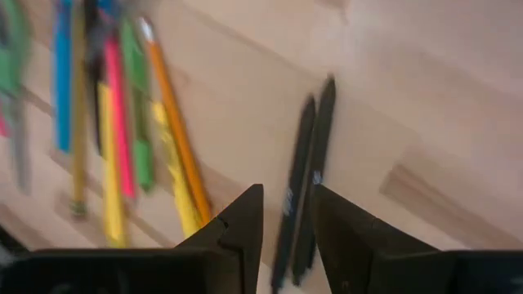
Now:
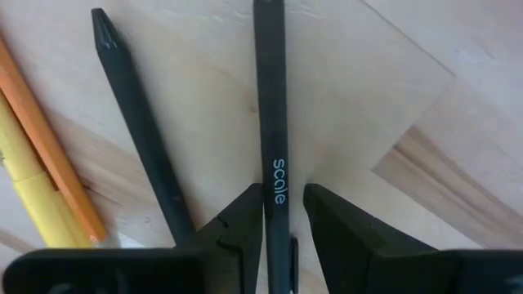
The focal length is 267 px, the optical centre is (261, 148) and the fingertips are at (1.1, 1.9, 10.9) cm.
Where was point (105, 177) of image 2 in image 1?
[221, 199]
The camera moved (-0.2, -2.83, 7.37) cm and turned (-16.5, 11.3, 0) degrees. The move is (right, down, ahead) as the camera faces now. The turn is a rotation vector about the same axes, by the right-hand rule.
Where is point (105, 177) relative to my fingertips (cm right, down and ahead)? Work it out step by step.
Match in image 1: (221, 199)
Lens distortion: small
With the camera's turn undone = (221, 199) rotated by (16.5, -11.3, 0) degrees = (165, 122)
Disparity in x = 165 - 105 = 60 px
Pixels from centre = 165 - 261 = -96 px
Depth = (focal length * move right - pixels from centre * move ahead) / disparity = (267 * (-0.2) - (-96) * 7.37) / 60 = (-53.4 - (-707.52)) / 60 = 654.12 / 60 = 10.9 cm
Right of the camera = (x - centre x) * depth / focal length = (105 - 261) * 10.9 / 267 = -6.4 cm
Down from the camera = (y - centre y) * depth / focal length = (177 - 148) * 10.9 / 267 = 1.2 cm
Offset = (right, down, depth) - fingertips = (-6.4, 1.2, 10.9) - (1.1, 1.9, 10.9) = (-7.5, -0.7, 0.0) cm
Would closing now pinch that exact spot? no
